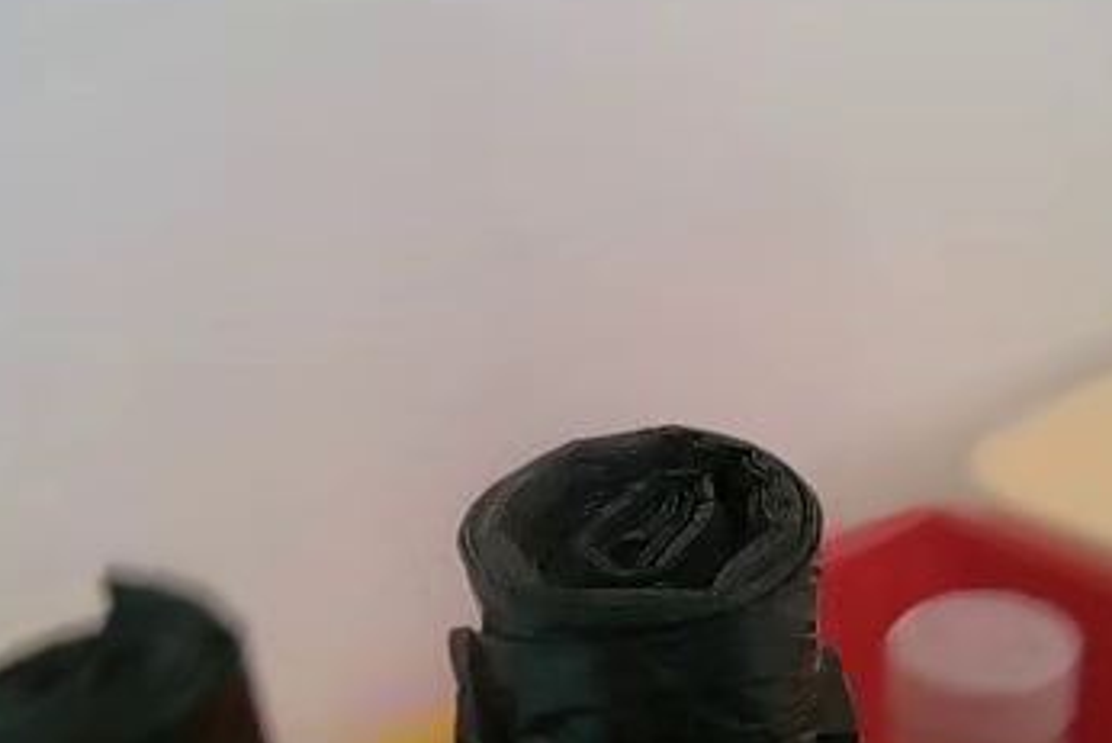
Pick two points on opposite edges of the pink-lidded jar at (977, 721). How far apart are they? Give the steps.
Real size ≈ 4.4 cm
Opposite edges: (888, 710), (1067, 733)
Size in the image = √((1067 - 888)² + (733 - 710)²) = 180 px
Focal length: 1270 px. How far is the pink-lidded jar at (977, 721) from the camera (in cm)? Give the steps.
Distance from the camera = focal length · real size / size in the image = 1270 · 4.4 / 180 = 31.0 cm
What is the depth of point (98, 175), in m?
0.306
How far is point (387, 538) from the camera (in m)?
0.386
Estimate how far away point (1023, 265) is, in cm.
53.0
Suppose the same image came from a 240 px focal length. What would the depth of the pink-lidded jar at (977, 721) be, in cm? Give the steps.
Distance from the camera = focal length · real size / size in the image = 240 · 4.4 / 180 = 5.9 cm
